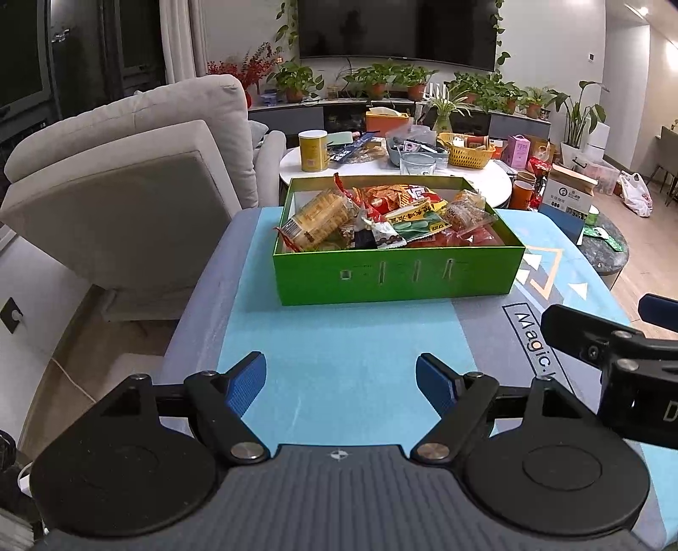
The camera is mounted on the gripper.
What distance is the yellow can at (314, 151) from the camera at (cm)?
86.7
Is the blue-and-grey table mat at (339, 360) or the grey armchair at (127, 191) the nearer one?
blue-and-grey table mat
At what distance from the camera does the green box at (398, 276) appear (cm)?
32.8
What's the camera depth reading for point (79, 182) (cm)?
37.3
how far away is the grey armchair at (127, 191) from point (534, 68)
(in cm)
312.9
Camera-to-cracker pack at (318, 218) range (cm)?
33.5
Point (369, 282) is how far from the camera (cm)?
33.2
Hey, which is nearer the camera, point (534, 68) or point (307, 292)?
point (307, 292)
